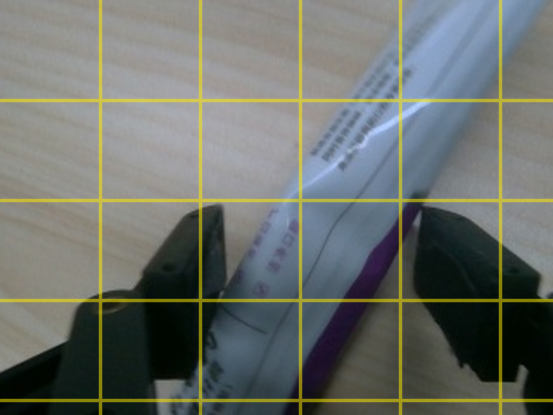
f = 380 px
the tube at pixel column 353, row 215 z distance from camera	99 millimeters
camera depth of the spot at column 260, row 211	122 millimeters
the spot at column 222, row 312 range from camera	87 millimeters
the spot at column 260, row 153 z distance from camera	124 millimeters
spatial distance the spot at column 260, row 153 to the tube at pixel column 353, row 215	41 millimeters
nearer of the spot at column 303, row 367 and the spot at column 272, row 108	the spot at column 303, row 367
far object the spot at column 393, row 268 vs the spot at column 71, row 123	the spot at column 71, row 123
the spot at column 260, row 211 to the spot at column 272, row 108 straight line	35 millimeters
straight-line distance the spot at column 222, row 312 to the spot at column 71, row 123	94 millimeters
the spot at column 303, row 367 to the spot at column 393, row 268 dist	44 millimeters
